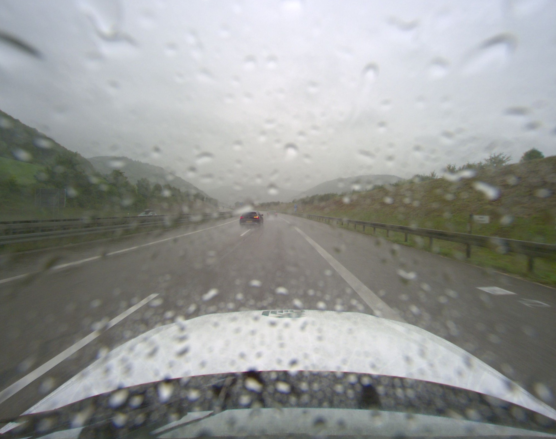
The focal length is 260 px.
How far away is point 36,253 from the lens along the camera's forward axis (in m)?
11.2

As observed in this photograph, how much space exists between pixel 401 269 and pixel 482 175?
59.2ft

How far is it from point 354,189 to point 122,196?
56637 millimetres

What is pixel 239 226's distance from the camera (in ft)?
72.0

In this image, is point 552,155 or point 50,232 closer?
point 50,232

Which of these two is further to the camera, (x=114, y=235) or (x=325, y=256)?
(x=114, y=235)

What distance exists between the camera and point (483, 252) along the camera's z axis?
10.4m

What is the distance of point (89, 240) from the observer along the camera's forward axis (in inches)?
566

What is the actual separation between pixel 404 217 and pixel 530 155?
11172 millimetres

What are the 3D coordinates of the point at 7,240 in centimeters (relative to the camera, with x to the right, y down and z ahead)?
(-1015, 76, 1008)

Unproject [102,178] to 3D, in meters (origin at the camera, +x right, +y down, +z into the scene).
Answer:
(-42.98, -9.90, 64.89)

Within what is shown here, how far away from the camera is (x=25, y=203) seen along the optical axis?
1490 inches

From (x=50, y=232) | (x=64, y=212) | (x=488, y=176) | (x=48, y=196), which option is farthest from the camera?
(x=64, y=212)

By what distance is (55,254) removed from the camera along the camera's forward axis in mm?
12159

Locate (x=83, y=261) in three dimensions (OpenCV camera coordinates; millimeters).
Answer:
(-6357, 1347, 8770)

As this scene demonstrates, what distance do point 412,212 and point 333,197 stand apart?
53.2m

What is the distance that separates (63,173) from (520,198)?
191 feet

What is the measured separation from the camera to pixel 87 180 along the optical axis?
49989 millimetres

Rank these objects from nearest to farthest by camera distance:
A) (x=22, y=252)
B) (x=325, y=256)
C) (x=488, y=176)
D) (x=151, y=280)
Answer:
(x=151, y=280), (x=325, y=256), (x=22, y=252), (x=488, y=176)

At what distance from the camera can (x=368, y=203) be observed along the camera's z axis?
35.6 meters

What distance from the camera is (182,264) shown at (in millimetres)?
7809

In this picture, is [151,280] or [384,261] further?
[384,261]

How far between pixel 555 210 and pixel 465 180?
1147 cm
